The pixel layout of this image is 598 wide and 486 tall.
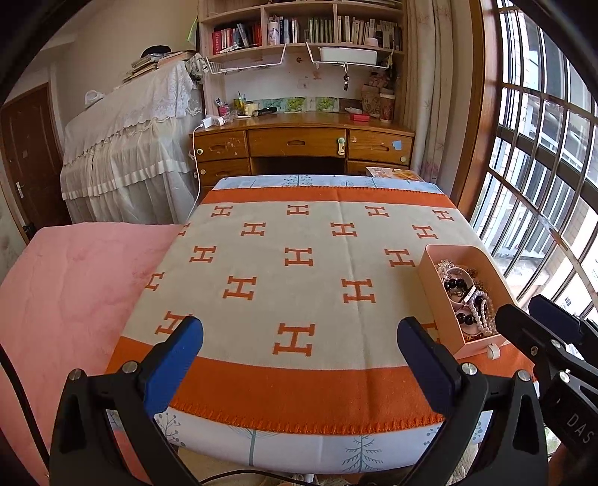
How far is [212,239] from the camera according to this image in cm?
42.2

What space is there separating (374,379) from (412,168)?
1.10 metres

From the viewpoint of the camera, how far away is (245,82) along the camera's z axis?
1.23 meters

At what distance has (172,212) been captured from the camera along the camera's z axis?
1.24 meters

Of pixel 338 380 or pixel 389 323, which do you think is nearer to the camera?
pixel 338 380

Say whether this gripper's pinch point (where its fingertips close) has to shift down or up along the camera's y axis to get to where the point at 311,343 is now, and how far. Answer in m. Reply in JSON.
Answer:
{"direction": "down", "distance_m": 0.074}

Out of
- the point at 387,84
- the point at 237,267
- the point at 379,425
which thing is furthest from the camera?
the point at 387,84

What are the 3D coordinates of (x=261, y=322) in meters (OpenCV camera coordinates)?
(-0.047, 0.089, 0.289)

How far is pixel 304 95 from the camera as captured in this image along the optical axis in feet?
4.22

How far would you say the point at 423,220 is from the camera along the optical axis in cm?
44.7

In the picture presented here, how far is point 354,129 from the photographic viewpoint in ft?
3.12

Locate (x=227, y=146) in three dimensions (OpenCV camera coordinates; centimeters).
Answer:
(-36.8, -55.6, 106.7)

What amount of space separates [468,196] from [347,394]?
99.1 centimetres

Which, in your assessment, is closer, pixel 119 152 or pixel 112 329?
pixel 112 329

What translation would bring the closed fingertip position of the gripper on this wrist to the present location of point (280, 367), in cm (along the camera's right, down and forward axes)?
(-1.9, 9.6, 11.0)

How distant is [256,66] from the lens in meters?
0.96

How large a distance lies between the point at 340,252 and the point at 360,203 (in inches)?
7.05

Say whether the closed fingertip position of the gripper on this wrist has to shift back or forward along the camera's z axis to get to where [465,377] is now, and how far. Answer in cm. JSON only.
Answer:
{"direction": "back", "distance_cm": 7.4}

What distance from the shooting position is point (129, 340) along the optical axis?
256mm

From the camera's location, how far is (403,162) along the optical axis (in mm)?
1011

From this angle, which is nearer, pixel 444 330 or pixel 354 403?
pixel 354 403

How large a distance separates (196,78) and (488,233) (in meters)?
1.73

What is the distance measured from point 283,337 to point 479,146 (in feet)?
3.24

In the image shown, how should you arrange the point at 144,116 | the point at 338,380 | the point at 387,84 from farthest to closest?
the point at 387,84, the point at 144,116, the point at 338,380

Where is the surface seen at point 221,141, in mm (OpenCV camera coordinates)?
(-399, -585, 1049)

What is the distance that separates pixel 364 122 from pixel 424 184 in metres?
0.65

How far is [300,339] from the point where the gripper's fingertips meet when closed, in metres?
0.15
